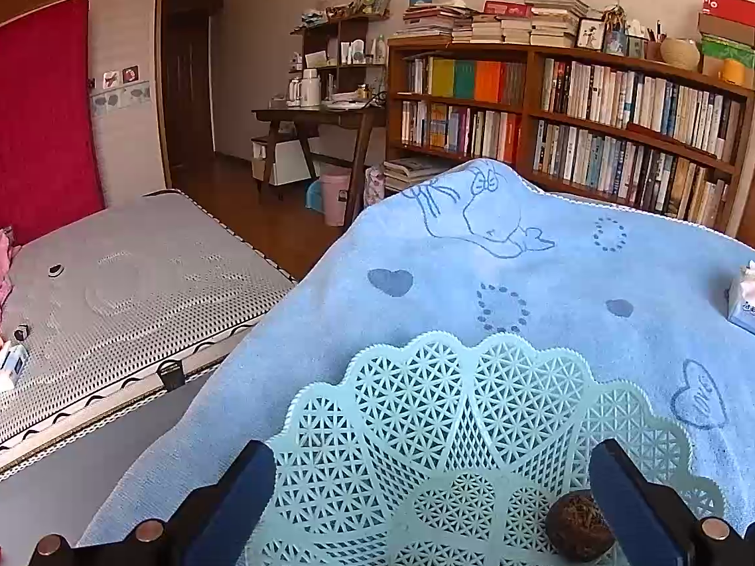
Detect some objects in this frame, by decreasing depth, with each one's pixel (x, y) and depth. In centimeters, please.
1. light blue plastic basket: [314, 192]; 260.8 cm
2. pink trash bin: [334, 182]; 236.4 cm
3. wooden bookshelf: [348, 77]; 211.5 cm
4. wooden bookshelf: [401, 51]; 165.6 cm
5. red box: [503, 8]; 120.0 cm
6. dark brown round fruit: [576, 527]; 17.3 cm

